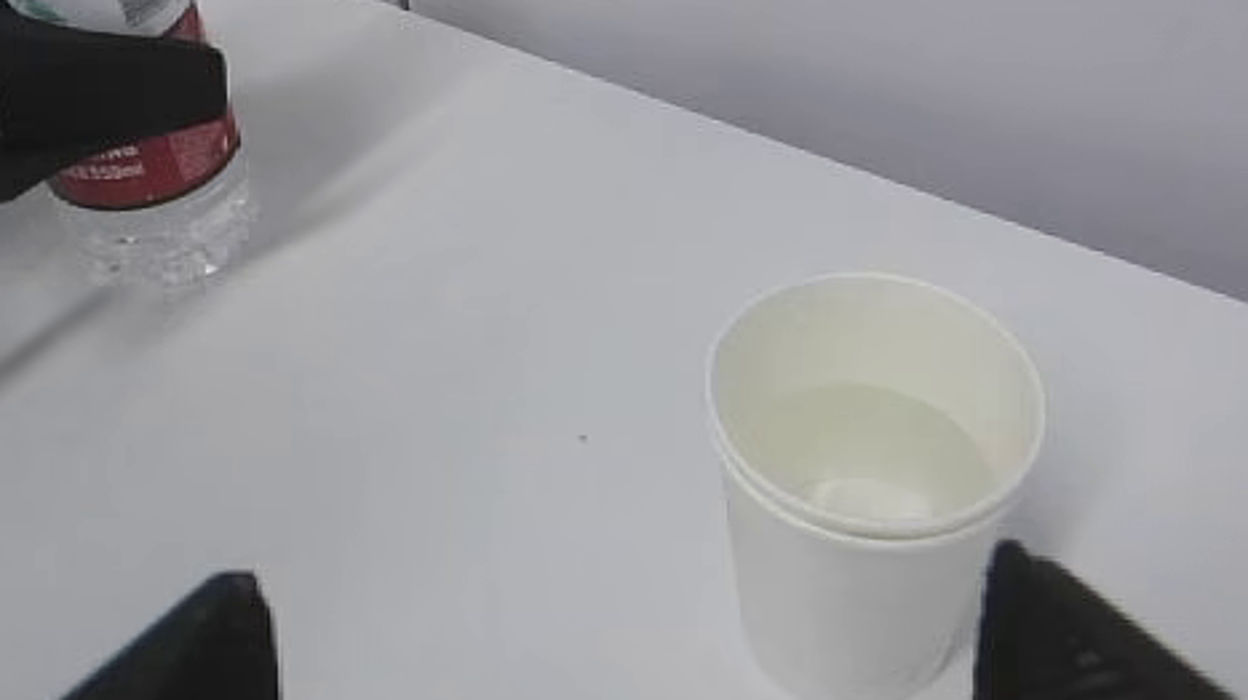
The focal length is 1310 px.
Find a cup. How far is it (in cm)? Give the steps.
Pixel: (875, 399)
Edges: (855, 274), (921, 686)
Size in pixels = sqrt((921 - 855)^2 + (686 - 274)^2) = 417 px
Physical size ≈ 10.4 cm
Depth = focal length * physical size / size in pixels = 1310 * 10.4 / 417 = 32.7 cm
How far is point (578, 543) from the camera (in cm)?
37.1
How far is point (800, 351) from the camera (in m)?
0.31
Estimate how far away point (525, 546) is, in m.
0.37
